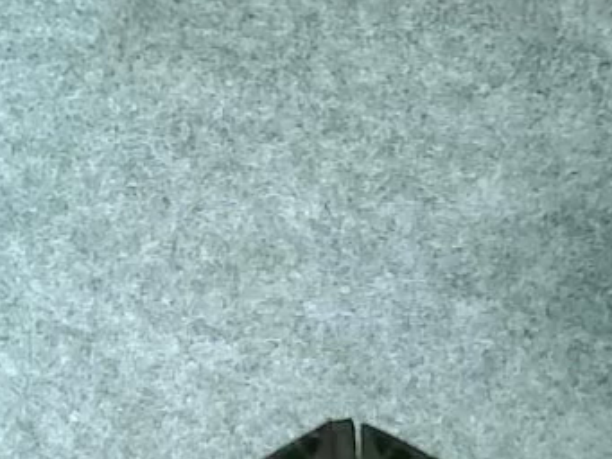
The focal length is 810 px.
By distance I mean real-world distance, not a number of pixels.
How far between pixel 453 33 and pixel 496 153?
3.2 cm

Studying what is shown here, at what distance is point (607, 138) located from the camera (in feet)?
0.631

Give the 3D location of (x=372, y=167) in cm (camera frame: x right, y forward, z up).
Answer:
(1.7, 21.0, 1.6)

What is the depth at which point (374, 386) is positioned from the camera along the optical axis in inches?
8.25

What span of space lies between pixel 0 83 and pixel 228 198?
7.3 centimetres

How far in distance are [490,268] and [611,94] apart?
2.01 inches

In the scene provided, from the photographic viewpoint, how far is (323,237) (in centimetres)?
21.4

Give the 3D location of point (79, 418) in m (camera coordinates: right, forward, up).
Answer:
(-0.063, 0.235, -0.054)

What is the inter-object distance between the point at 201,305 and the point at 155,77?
62 millimetres

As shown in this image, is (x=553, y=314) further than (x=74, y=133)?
No

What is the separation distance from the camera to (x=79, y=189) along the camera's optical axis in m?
0.234

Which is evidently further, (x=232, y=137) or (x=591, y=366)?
(x=232, y=137)

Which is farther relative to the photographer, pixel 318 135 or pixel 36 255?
pixel 36 255

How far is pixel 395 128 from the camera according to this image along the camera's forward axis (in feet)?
0.683

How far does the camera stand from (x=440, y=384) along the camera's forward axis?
204mm

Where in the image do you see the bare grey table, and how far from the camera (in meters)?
(374, 142), 0.210 meters

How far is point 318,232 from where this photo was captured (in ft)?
0.703

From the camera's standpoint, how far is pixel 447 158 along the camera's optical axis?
0.204 meters
